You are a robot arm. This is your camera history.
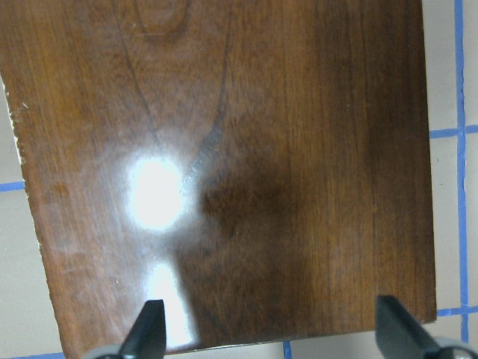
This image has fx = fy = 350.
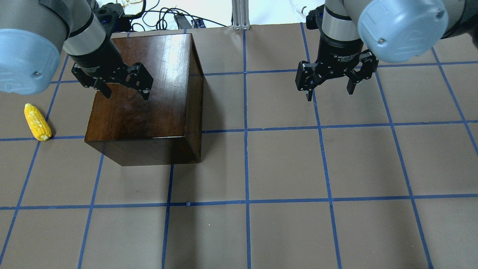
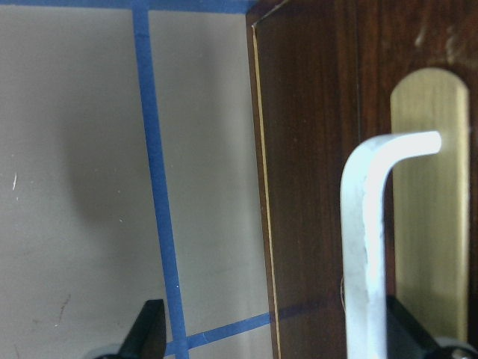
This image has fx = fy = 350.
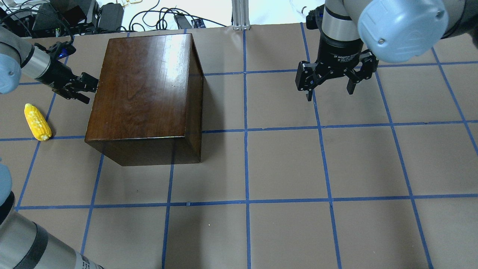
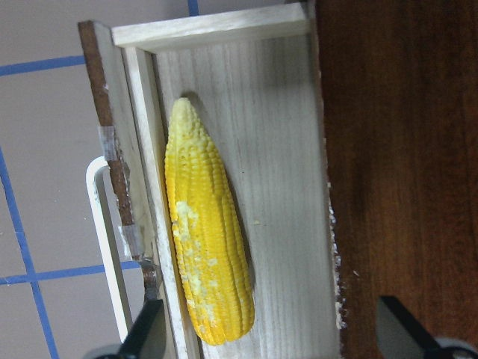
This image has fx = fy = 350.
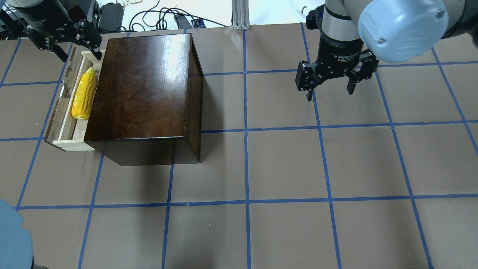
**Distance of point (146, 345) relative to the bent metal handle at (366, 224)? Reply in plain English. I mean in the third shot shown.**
Best guess: 83 mm.

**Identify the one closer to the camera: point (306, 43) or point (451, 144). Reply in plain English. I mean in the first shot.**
Point (306, 43) is the nearer one.

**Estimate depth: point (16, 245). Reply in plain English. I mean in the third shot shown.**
Point (16, 245) sits about 211 mm away.

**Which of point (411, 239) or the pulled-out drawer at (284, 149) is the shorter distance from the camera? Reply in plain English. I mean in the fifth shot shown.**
Point (411, 239).

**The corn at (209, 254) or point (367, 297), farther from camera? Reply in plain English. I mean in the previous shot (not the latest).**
the corn at (209, 254)

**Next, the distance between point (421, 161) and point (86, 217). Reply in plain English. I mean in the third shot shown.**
approx 195 mm

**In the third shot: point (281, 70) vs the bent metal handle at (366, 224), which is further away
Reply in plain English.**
Point (281, 70) sits farther back.

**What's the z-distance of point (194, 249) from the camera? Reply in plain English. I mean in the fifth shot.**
About 255 mm from the camera.

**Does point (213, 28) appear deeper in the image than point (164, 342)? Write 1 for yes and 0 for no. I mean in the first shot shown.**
1

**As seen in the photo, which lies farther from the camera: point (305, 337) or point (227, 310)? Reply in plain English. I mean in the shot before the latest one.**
The farther one is point (305, 337).

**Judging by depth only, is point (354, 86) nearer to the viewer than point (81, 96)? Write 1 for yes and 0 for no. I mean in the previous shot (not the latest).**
1

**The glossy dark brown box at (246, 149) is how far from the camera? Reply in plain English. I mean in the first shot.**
Somewhere near 216 mm.

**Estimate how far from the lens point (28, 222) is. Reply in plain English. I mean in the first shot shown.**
I'd estimate 445 mm.

